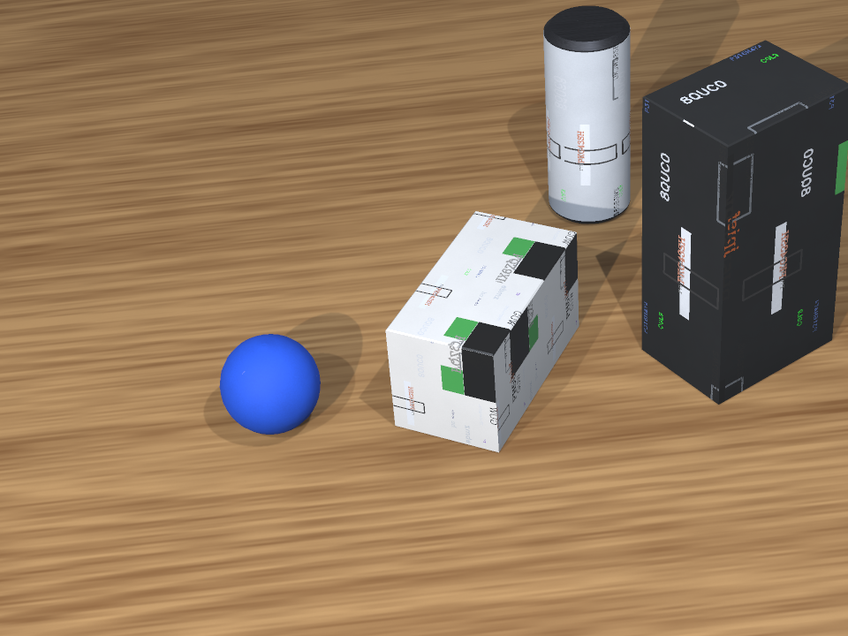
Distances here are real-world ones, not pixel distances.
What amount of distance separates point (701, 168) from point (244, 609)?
1.084ft

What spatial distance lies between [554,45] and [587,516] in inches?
12.00

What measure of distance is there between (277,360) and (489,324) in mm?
119

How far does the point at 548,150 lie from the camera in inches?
47.64

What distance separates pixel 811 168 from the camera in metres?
1.020

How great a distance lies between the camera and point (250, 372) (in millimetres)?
1046

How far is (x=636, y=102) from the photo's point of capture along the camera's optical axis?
1.337 meters

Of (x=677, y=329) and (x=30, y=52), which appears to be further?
(x=30, y=52)

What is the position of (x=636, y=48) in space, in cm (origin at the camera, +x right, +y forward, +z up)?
(15.6, 139.7, 19.9)

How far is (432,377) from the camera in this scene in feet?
3.419

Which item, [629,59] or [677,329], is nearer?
[677,329]

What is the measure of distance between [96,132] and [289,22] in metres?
0.195

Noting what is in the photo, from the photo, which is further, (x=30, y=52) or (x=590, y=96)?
(x=30, y=52)

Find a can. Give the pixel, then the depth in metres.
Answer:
[588,113], 1.168 metres

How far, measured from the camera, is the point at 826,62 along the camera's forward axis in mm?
1363

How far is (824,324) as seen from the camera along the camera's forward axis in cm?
110.0

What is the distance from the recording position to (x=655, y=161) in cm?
102.6

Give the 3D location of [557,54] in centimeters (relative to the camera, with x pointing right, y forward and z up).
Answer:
(8.1, 115.1, 16.0)
